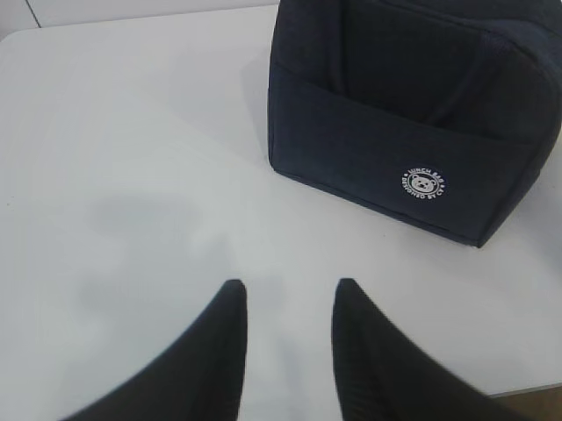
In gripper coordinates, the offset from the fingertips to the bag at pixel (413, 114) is 3.4 inches right, 0.7 inches up and 7.7 inches forward.
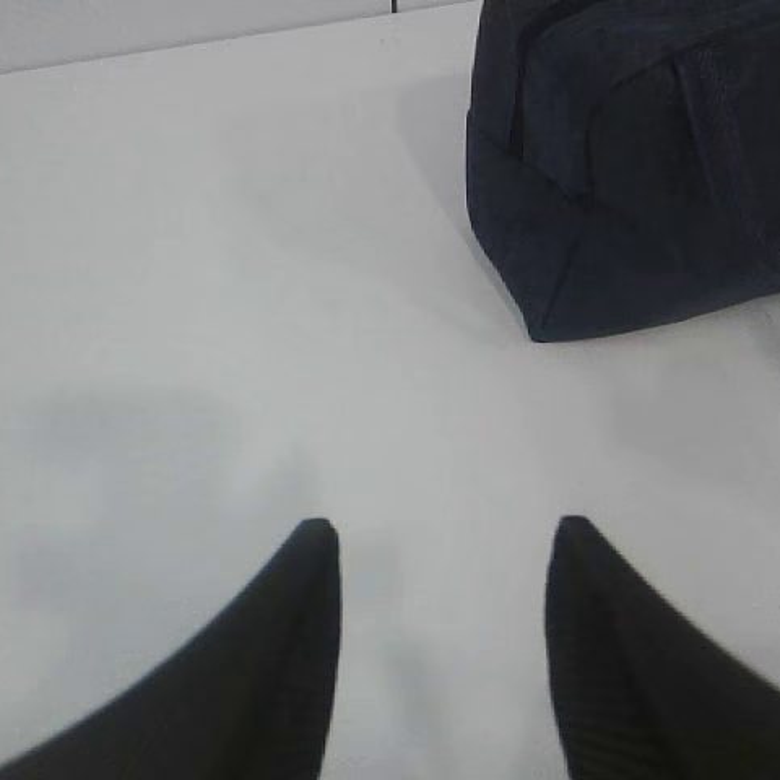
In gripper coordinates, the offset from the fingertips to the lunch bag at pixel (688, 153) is 4.0 inches right, 1.4 inches up and 9.2 inches forward.
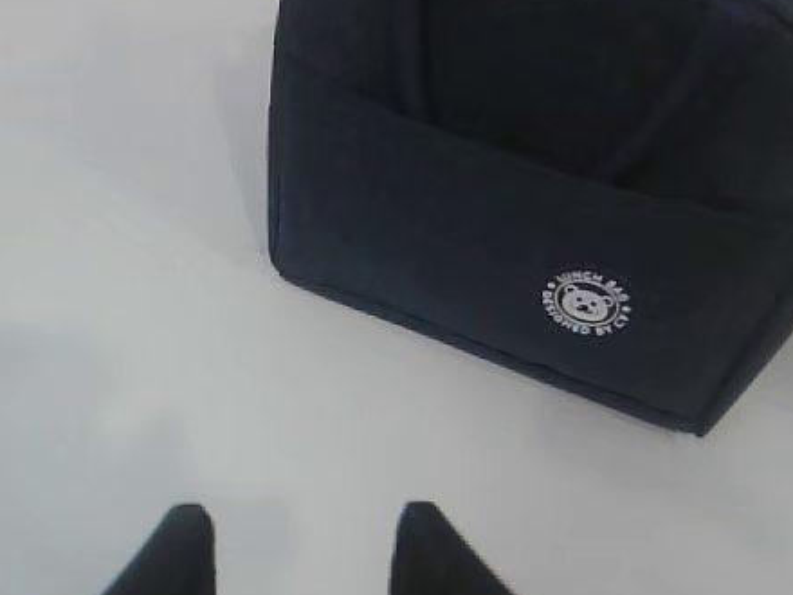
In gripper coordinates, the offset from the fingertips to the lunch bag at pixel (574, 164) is 3.6 inches right, 0.7 inches up and 7.7 inches forward.
